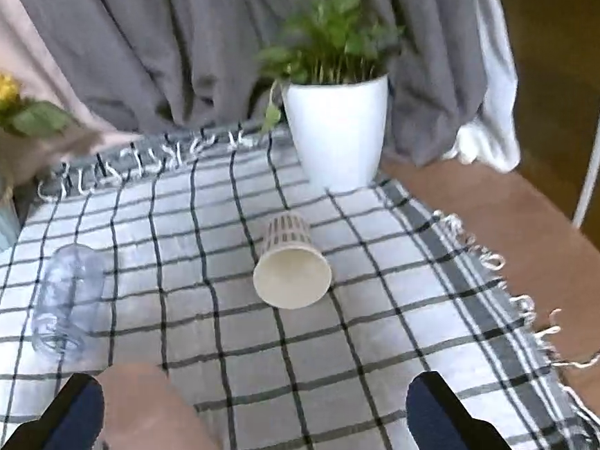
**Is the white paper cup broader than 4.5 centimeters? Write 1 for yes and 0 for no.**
1

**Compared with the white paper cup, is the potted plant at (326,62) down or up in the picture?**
up

